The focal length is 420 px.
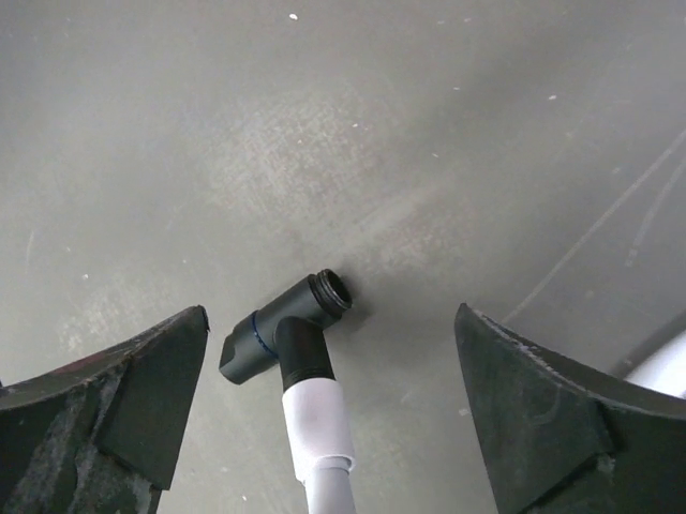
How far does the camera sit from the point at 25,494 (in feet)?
0.215

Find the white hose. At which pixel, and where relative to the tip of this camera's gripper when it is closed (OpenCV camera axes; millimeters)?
[316,423], offset (-5, 34, -11)

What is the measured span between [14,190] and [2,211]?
0.018 meters

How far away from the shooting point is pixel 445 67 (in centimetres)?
17.7

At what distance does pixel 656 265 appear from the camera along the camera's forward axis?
0.502 feet

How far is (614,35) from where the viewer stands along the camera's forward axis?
15.6 centimetres

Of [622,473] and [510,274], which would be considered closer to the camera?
[622,473]

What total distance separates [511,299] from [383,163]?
0.260 feet

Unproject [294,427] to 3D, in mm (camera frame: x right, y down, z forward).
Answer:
(-16, 56, 141)

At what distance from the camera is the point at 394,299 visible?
0.608ft

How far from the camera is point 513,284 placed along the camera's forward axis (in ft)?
0.556

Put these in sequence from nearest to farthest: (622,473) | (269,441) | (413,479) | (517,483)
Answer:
1. (622,473)
2. (517,483)
3. (413,479)
4. (269,441)

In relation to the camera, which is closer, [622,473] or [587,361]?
[622,473]

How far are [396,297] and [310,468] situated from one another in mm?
80

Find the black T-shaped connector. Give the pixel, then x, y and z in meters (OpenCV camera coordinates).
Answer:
(281, 327), at (-0.025, 0.027, 0.173)

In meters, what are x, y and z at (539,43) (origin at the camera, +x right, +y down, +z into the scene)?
(0.078, -0.086, 0.165)

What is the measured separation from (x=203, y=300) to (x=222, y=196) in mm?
55

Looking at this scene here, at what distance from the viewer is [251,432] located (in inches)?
8.30

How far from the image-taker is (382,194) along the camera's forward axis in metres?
0.187
